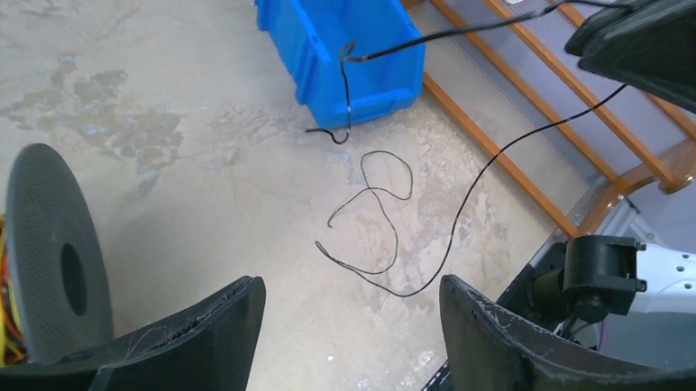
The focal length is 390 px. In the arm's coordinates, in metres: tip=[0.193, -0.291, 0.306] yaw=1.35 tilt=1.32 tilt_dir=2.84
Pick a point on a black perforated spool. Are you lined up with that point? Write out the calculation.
Black perforated spool: pixel (53, 245)
Going straight down, the gripper lands at: (267, 367)
Error right in the image ≈ -0.160 m
Error up in the image ≈ 0.053 m
Image right, in the arm's axes = (cos(yaw), sin(yaw)) = (cos(1.35), sin(1.35)) = (0.219, 0.976)
Image up, in the arm's axes = (-sin(yaw), cos(yaw)) = (-0.976, 0.219)
Move = error right × image right + error up × image up = -0.160 × (0.219, 0.976) + 0.053 × (-0.976, 0.219) = (-0.087, -0.145) m
New position = tip + move = (0.193, -0.291) + (-0.087, -0.145) = (0.106, -0.436) m
Length of the move = √((-0.087)² + (-0.145)²) = 0.169 m
Lined up (within 0.02 m)? 0.169 ≥ 0.02, so no
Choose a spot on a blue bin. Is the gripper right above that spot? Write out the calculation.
Blue bin: pixel (305, 40)
Going straight down, the gripper lands at: (267, 367)
Error right in the image ≈ -0.013 m, after correcting for the viewing angle (in raw pixels, the point is right of the landing spot)
Error up in the image ≈ 0.345 m
Image right, in the arm's axes = (cos(yaw), sin(yaw)) = (cos(1.35), sin(1.35)) = (0.219, 0.976)
Image up, in the arm's axes = (-sin(yaw), cos(yaw)) = (-0.976, 0.219)
Move = error right × image right + error up × image up = -0.013 × (0.219, 0.976) + 0.345 × (-0.976, 0.219) = (-0.340, 0.063) m
New position = tip + move = (0.193, -0.291) + (-0.340, 0.063) = (-0.147, -0.228) m
Length of the move = √((-0.340)² + 0.063²) = 0.346 m
Lined up (within 0.02 m)? 0.346 ≥ 0.02, so no
